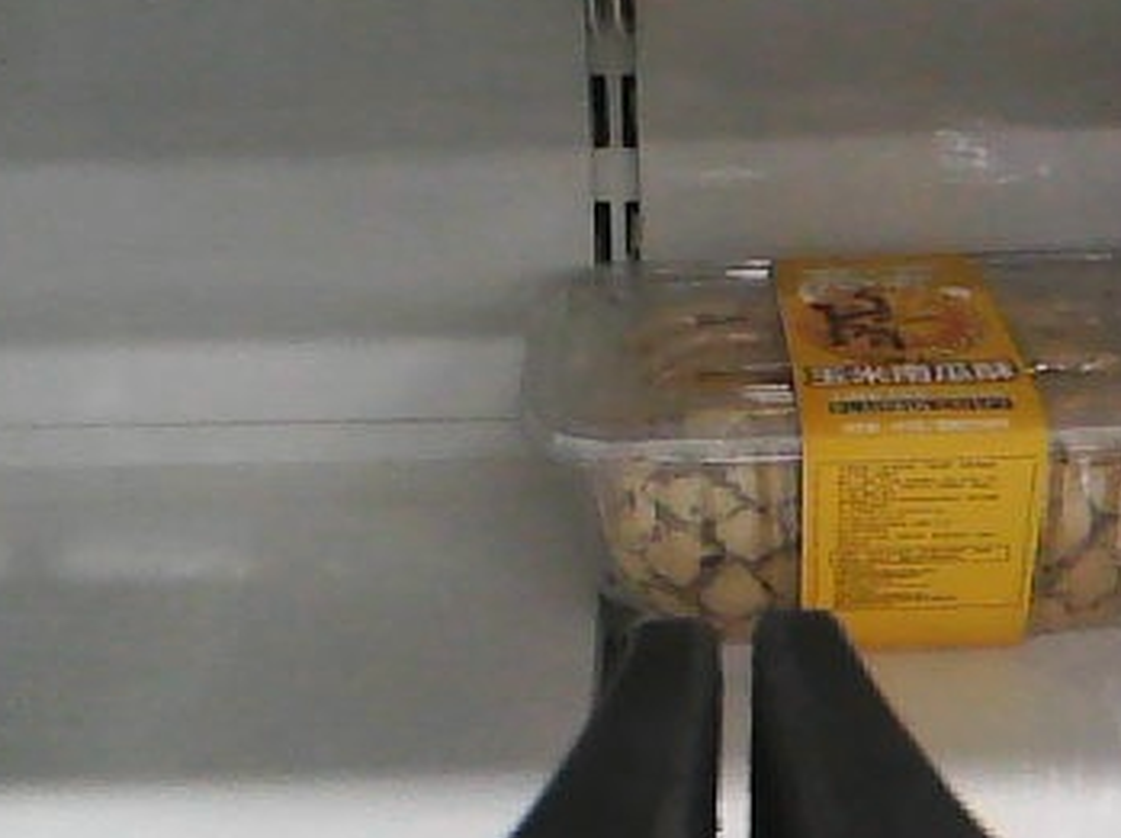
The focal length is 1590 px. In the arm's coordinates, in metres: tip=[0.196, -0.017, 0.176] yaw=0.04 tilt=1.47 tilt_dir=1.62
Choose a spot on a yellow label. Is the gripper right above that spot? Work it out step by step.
Yellow label: pixel (923, 412)
Where the gripper would land: below the picture
Error right in the picture ≈ 0.059 m
Error up in the picture ≈ 0.315 m
Picture right, in the arm's axes = (cos(yaw), sin(yaw)) = (cos(0.04), sin(0.04)) = (0.999, 0.040)
Picture up, in the arm's axes = (-sin(yaw), cos(yaw)) = (-0.040, 0.999)
Move = error right * picture right + error up * picture up = 0.059 * (0.999, 0.040) + 0.315 * (-0.040, 0.999) = (0.046, 0.317) m
Goal = tip + move = (0.196, -0.017) + (0.046, 0.317) = (0.242, 0.300) m
Distance to move = sqrt(0.046^2 + 0.317^2) = 0.320 m
Lined up (within 0.02 m)? 0.320 >= 0.02, so no
